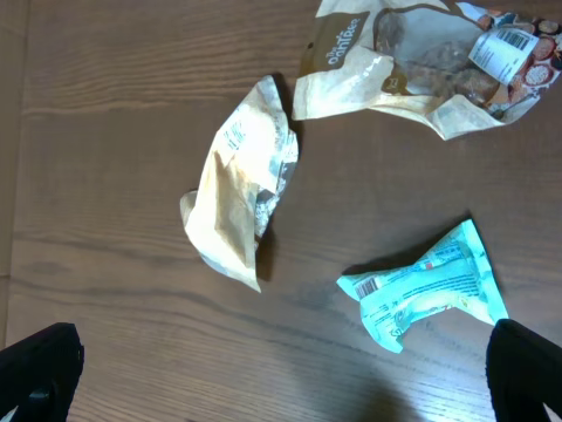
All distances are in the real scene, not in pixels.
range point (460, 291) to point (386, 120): 16.9cm.
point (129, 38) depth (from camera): 50.2cm.
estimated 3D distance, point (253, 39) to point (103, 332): 41.8cm.
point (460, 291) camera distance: 31.0cm.
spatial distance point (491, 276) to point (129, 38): 50.7cm.
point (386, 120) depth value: 37.3cm.
